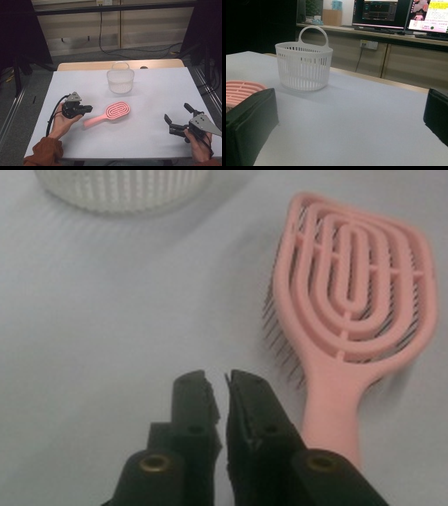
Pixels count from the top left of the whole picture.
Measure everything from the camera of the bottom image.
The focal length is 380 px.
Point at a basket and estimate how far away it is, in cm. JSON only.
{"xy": [121, 186], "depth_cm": 21.0}
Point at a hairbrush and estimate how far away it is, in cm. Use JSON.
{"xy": [351, 293], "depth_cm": 16.9}
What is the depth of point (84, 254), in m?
0.21
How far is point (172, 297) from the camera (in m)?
0.20
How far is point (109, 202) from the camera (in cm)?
21.8
